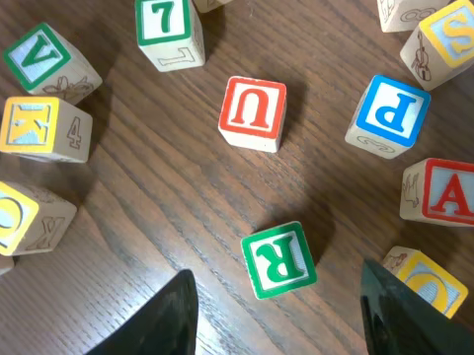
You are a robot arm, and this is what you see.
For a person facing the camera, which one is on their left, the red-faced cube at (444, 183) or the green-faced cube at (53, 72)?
the red-faced cube
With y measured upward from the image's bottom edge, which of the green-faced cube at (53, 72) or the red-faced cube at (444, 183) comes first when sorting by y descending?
the green-faced cube
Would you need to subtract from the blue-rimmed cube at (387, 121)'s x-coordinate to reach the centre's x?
yes
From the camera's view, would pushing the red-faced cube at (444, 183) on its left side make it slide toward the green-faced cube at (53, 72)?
no
